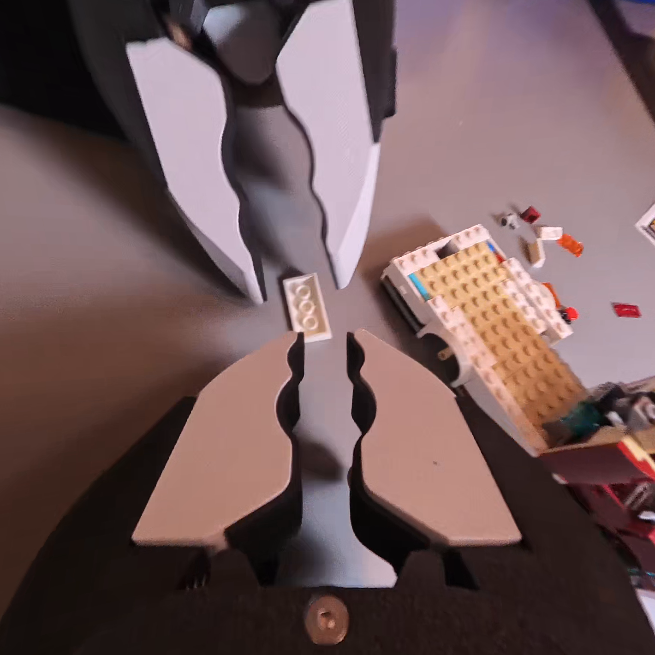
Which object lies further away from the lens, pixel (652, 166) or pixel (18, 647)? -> Pixel (652, 166).
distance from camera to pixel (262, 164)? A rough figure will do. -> 8 in.
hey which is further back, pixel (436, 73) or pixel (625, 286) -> Pixel (436, 73).
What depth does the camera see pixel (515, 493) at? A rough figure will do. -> 3 in.
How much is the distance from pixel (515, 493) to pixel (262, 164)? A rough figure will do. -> 8 in.
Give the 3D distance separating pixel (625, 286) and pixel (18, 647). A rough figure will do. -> 13 in.
